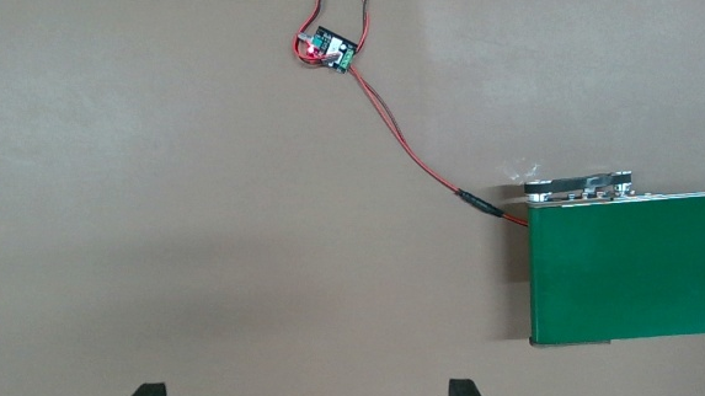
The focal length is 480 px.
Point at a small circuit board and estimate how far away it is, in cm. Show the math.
Pixel: (327, 43)
Endpoints: (311, 39), (350, 59)
Size in the image = sqrt((350 - 311)**2 + (59 - 39)**2) = 44 px
Physical size ~ 4.9 cm
Depth = focal length * physical size / size in the image = 480 * 4.9 / 44 = 53.5 cm
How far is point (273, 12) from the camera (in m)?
0.537
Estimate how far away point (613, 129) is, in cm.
54.2
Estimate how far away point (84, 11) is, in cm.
54.4
